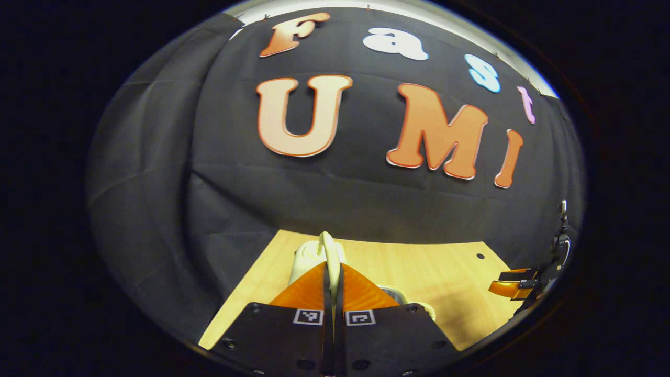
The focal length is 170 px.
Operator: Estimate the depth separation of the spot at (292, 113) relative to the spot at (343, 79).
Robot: 7.0 centimeters
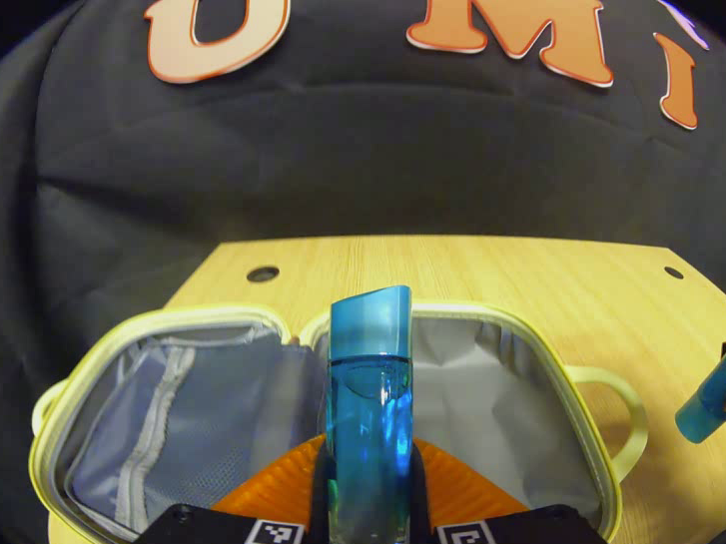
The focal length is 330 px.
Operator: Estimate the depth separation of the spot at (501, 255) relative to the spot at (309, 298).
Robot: 8.8 centimeters
